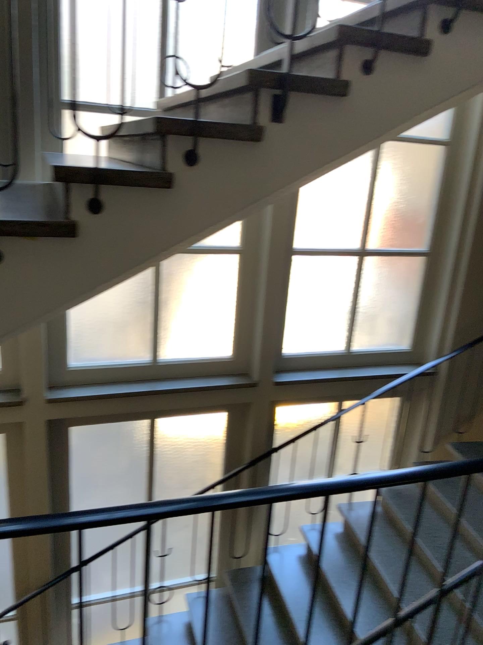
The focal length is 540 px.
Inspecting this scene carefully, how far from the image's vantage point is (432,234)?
14.5 feet

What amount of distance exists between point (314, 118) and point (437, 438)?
380cm

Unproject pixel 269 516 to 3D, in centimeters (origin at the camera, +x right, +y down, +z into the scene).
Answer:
(24, 171, 456)

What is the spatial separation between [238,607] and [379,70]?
3.81 meters

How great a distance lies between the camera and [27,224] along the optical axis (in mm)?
1626

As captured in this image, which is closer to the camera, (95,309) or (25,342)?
(25,342)

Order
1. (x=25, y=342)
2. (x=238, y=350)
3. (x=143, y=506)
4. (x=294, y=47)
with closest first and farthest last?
(x=143, y=506) → (x=294, y=47) → (x=25, y=342) → (x=238, y=350)

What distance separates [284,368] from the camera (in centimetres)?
425

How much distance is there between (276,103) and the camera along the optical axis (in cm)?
173

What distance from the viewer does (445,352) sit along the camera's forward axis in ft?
15.0

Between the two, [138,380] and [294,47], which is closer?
[294,47]

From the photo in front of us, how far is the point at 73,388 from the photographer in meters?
3.81

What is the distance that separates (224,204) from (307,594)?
3.21 metres

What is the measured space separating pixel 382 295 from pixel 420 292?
38 cm

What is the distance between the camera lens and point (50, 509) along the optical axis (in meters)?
3.99

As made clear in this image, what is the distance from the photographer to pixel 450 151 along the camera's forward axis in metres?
4.24

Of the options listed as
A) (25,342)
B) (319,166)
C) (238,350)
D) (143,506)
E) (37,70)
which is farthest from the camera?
(238,350)

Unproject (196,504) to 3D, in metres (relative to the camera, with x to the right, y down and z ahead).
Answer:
(-0.09, 0.40, 1.13)

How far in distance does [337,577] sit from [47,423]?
7.63ft

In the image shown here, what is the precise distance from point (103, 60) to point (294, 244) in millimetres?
1768

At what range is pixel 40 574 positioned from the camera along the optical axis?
4.00m

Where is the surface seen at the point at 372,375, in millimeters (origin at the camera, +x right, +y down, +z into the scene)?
(1100, 500, 4469)

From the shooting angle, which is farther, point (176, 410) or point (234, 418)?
point (234, 418)
